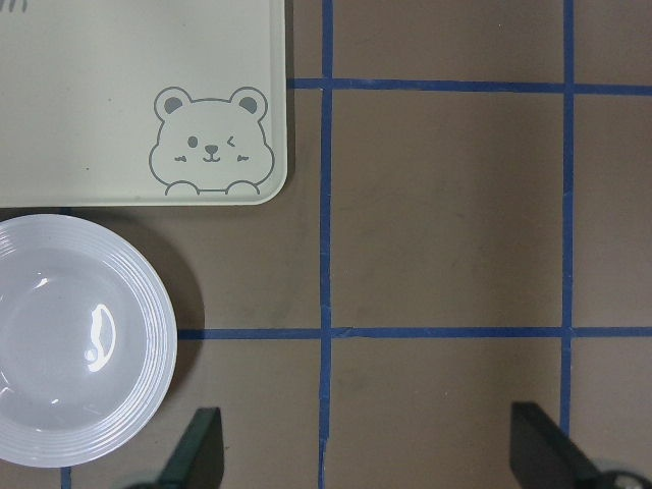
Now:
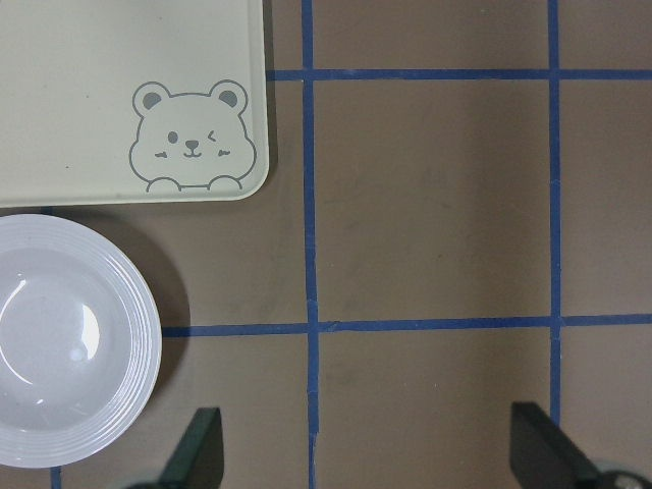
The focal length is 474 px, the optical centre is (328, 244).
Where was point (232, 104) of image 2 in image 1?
[252, 110]
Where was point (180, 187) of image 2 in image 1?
[199, 191]
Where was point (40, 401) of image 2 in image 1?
[54, 401]
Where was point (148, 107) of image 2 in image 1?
[169, 111]
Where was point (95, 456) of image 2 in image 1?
[106, 457]
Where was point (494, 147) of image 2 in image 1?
[509, 158]
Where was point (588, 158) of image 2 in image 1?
[601, 171]
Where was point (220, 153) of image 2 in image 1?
[239, 158]
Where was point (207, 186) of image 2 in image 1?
[225, 191]
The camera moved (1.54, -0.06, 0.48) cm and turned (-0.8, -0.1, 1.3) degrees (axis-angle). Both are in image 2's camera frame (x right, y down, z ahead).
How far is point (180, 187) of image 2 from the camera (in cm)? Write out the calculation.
In image 1: (199, 191)
Lens distortion: small
Corrected for the turn = (199, 191) rotated by (0.8, 0.1, -1.3) degrees = (198, 187)
Parallax in x = 198 − 180 = 18 px
Pixels from centre = 198 − 328 = -130 px
Depth = (focal length × move right − pixels from centre × move ahead) / parallax = (474 × 1.54 − (-130) × 0.48) / 18 = (729.96 − (-62.4)) / 18 = 792.36 / 18 = 44.0 cm
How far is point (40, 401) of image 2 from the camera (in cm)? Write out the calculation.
In image 1: (54, 401)
Lens distortion: small
Corrected for the turn = (54, 401) rotated by (0.8, 0.1, -1.3) degrees = (60, 400)
Parallax in x = 60 − 40 = 20 px
Pixels from centre = 60 − 328 = -268 px
Depth = (focal length × move right − pixels from centre × move ahead) / parallax = (474 × 1.54 − (-268) × 0.48) / 20 = (729.96 − (-128.64)) / 20 = 858.6 / 20 = 42.9 cm
